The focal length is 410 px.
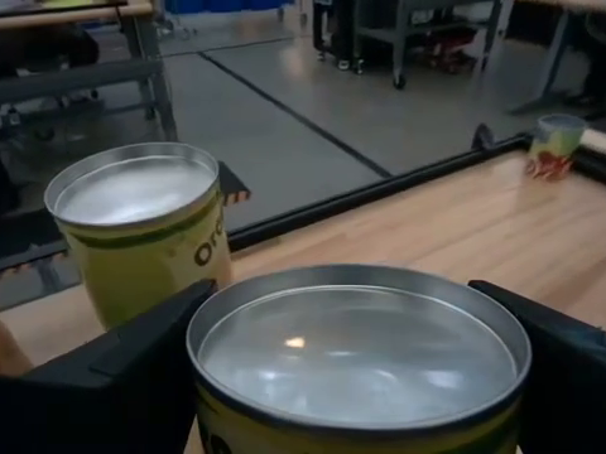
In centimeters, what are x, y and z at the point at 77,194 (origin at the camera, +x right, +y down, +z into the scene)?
(-8.5, -1.2, 15.5)

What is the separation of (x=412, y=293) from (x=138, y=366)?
69 mm

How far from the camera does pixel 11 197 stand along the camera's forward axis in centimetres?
227.4

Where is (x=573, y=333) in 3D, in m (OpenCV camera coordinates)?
(0.050, 0.020, 0.073)

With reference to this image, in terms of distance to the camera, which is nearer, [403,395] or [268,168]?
[403,395]

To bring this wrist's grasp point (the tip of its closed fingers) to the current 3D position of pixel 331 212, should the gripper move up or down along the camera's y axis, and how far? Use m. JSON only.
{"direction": "up", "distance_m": 0.040}

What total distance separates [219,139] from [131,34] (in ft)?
2.842

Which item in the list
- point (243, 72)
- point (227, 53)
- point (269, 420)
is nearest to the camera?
point (269, 420)

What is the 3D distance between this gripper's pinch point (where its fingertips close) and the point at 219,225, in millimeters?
82

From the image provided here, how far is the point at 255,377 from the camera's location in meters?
0.084

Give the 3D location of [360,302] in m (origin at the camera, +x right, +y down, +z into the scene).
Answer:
(0.015, 0.020, 0.106)

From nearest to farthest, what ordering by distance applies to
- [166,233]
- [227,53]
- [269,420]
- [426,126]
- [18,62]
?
[269,420] → [166,233] → [18,62] → [426,126] → [227,53]

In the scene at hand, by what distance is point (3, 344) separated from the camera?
6.58 inches

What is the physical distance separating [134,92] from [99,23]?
104.1 cm

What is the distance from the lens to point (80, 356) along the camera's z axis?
64 mm

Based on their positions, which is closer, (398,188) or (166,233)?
(166,233)

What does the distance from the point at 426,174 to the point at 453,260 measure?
20.1 cm

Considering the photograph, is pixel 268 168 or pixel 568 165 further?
pixel 268 168

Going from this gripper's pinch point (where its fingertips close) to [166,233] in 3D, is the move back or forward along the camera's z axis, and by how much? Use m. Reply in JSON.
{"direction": "forward", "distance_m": 0.040}

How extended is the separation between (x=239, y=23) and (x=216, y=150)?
401.8 cm

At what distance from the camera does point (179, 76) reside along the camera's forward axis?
166.95 inches

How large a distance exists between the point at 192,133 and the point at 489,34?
10.656ft

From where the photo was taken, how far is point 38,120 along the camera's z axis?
2.942m

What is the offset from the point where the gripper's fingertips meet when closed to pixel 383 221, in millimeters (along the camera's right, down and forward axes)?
(97, -28, 447)

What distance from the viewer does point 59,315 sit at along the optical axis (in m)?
0.245

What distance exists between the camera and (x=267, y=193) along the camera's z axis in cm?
240.7

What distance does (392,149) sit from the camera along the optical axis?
9.279 ft
